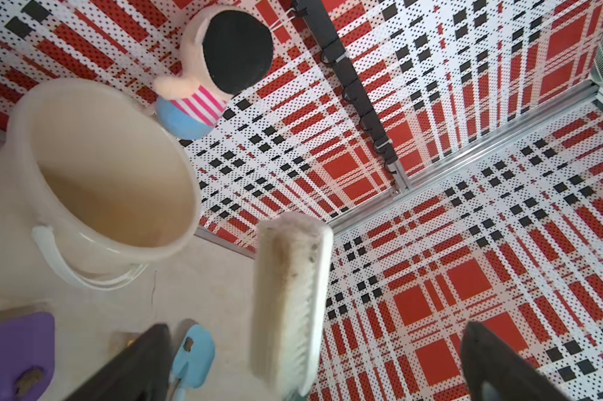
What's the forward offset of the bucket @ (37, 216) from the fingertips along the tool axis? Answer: 15.2 cm.
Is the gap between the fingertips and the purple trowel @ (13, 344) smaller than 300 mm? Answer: No.
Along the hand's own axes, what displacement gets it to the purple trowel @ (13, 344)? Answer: Left 32.1 cm, down 21.4 cm, forward 14.4 cm.
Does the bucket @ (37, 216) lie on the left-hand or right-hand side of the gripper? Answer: Left.
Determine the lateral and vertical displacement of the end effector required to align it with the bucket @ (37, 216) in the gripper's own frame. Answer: Left 24.0 cm, down 6.5 cm.
